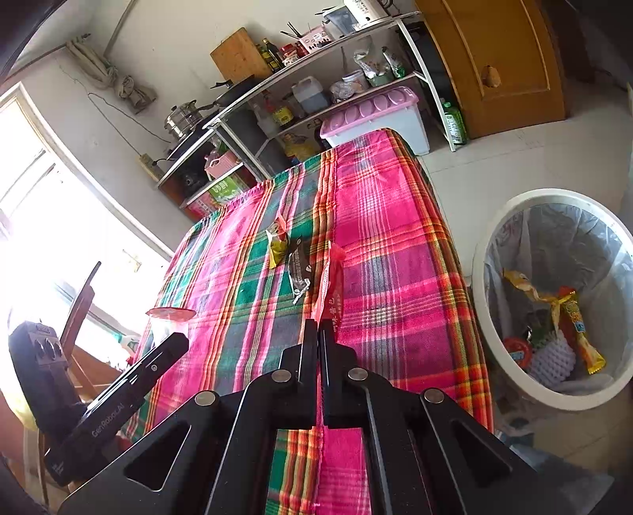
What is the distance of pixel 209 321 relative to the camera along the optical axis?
0.316 meters

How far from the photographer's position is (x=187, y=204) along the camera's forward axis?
4.985ft

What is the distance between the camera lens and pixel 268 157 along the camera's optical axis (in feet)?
4.532

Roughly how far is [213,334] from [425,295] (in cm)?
25.6

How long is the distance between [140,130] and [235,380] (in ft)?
6.311

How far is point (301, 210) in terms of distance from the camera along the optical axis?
1.143 ft

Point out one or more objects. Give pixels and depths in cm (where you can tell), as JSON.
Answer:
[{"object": "dark wrapper", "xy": [299, 269], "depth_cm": 26.3}, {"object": "wooden chair", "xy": [83, 293]}, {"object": "white trash bin", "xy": [481, 285], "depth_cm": 18.7}, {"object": "red snack packet", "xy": [330, 285]}]

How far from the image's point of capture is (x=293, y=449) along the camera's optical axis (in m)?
0.152

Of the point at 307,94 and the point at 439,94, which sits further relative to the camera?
the point at 307,94

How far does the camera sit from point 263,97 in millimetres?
1175

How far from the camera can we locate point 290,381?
7.5 centimetres

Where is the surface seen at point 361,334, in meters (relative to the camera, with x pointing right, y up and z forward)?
(0.037, -0.054, 0.186)

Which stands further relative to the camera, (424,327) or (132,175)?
(132,175)

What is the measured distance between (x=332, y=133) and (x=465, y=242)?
0.797 meters

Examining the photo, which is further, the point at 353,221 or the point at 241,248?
the point at 241,248

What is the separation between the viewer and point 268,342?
236 mm

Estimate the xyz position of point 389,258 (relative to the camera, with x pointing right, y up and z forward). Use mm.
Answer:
(67, 7, 215)

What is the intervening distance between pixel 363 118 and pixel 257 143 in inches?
25.70
